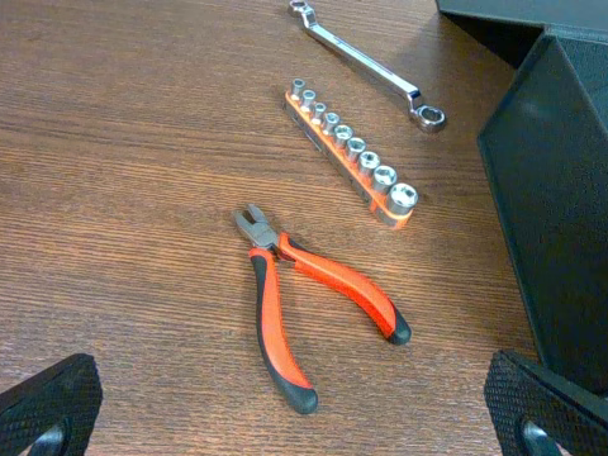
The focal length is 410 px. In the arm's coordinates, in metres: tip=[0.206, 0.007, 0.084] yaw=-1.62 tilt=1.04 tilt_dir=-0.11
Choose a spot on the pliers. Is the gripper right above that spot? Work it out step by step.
Pliers: pixel (274, 245)
Spot straight below the gripper: (268, 431)
Error right in the picture ≈ -0.002 m
Error up in the picture ≈ 0.087 m
Picture right, in the arm's axes = (cos(yaw), sin(yaw)) = (cos(-1.62), sin(-1.62)) = (-0.049, -0.999)
Picture up, in the arm's axes = (-sin(yaw), cos(yaw)) = (0.999, -0.049)
Move = error right · picture right + error up · picture up = -0.002 · (-0.049, -0.999) + 0.087 · (0.999, -0.049) = (0.087, -0.002) m
New position = tip + move = (0.206, 0.007) + (0.087, -0.002) = (0.293, 0.005) m
Distance to move = √(0.087² + (-0.002)²) = 0.087 m
Lined up (within 0.02 m)? 0.087 ≥ 0.02, so no
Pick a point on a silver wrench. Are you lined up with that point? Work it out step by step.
Silver wrench: pixel (426, 114)
Spot straight below the gripper: (268, 431)
Error right in the picture ≈ 0.101 m
Error up in the picture ≈ 0.203 m
Picture right, in the arm's axes = (cos(yaw), sin(yaw)) = (cos(-1.62), sin(-1.62)) = (-0.049, -0.999)
Picture up, in the arm's axes = (-sin(yaw), cos(yaw)) = (0.999, -0.049)
Move = error right · picture right + error up · picture up = 0.101 · (-0.049, -0.999) + 0.203 · (0.999, -0.049) = (0.198, -0.111) m
New position = tip + move = (0.206, 0.007) + (0.198, -0.111) = (0.404, -0.104) m
Distance to move = √(0.198² + (-0.111)²) = 0.227 m
Lined up (within 0.02 m)? 0.227 ≥ 0.02, so no
